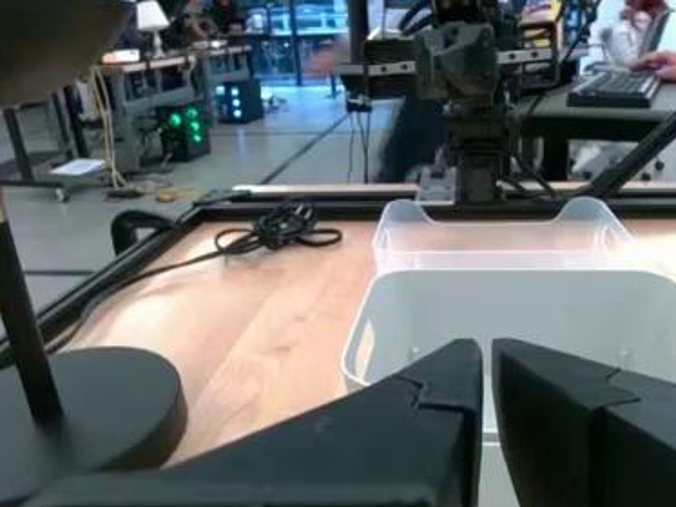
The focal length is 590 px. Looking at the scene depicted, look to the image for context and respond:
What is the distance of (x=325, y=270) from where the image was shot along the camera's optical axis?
61.8cm

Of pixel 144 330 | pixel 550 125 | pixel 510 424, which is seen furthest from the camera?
pixel 550 125

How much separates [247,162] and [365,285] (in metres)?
3.644

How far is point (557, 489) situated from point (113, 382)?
1.240 feet

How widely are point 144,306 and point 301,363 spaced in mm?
192

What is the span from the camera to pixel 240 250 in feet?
2.206

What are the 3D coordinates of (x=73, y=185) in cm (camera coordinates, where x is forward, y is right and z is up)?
(419.9, -173.7, 45.2)

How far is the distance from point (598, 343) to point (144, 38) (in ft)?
14.782

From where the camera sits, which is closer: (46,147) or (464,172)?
(464,172)

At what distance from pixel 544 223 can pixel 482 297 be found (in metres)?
0.324

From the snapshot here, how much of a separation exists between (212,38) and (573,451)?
4.857 m

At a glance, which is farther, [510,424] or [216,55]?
[216,55]

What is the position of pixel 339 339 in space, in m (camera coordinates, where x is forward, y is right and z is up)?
(0.483, 0.003, -0.070)

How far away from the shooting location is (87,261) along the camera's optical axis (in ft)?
9.958

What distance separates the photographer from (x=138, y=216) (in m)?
0.745

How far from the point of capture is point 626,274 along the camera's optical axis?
348mm

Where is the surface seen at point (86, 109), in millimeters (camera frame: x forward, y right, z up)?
(4361, -1721, 999)

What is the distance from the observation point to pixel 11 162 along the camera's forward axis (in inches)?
171.12

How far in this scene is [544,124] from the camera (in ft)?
3.609

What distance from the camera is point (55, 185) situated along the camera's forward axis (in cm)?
415.6

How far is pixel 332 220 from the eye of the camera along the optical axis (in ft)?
2.522

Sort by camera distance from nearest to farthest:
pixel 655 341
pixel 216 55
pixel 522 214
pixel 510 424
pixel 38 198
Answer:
pixel 510 424 < pixel 655 341 < pixel 522 214 < pixel 38 198 < pixel 216 55

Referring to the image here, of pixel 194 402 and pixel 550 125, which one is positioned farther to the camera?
pixel 550 125
